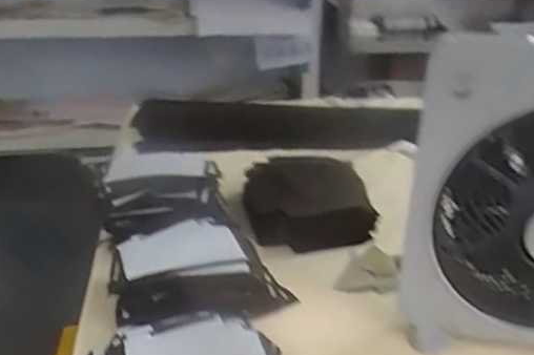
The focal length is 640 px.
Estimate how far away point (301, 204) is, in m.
1.048
